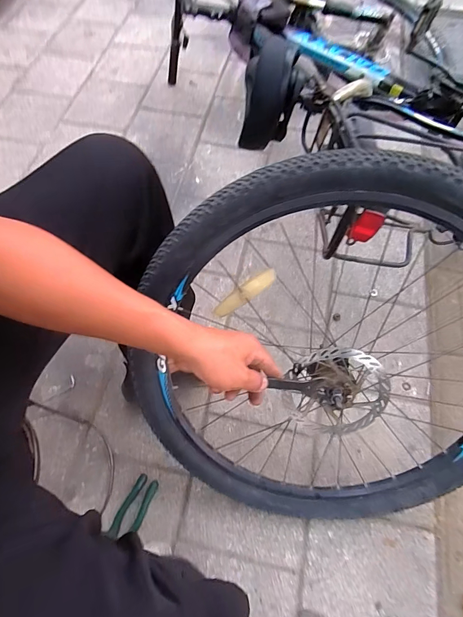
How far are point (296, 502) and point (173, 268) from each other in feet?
1.65

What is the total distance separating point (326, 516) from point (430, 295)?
0.59 metres

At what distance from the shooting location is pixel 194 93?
50.69 inches

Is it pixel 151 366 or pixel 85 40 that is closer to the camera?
pixel 151 366

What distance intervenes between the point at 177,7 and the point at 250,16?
0.27m

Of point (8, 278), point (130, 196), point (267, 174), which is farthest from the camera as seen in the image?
point (130, 196)

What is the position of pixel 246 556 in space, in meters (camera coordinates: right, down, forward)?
(0.029, 0.480, 0.678)

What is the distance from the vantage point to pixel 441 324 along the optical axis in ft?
2.87

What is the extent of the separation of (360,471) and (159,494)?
417 mm

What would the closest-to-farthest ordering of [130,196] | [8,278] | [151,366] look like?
[8,278] < [130,196] < [151,366]

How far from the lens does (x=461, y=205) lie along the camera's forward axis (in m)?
0.43

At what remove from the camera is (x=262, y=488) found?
668 mm

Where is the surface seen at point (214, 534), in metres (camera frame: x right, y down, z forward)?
(-0.035, 0.445, 0.692)

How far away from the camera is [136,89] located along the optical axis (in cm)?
130.8

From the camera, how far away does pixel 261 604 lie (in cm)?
64.3

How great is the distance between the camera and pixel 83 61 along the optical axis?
1342mm

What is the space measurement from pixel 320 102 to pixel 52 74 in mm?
1119

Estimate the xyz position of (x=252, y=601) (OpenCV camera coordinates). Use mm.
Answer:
(39, 539, 647)

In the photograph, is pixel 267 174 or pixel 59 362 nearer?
pixel 267 174

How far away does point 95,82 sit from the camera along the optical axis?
1.33m

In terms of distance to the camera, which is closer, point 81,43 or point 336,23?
point 336,23

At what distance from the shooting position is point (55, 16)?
1.56 m

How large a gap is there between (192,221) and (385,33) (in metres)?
1.27
